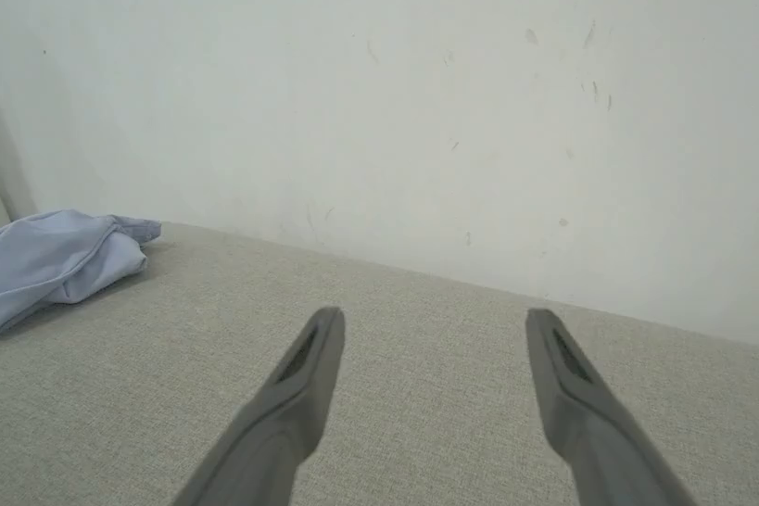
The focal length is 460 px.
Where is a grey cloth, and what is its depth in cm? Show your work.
Location: (58, 253)
Edges: (13, 221), (47, 304)
Apparent span = √((47 - 13)² + (304 - 221)²) = 90 px
Actual span ≈ 8.1 cm
Depth = focal length × actual span / apparent span = 460 × 8.1 / 90 = 41.4 cm
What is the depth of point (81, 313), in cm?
40.1
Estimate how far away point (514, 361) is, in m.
0.37
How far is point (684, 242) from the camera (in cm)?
55.2
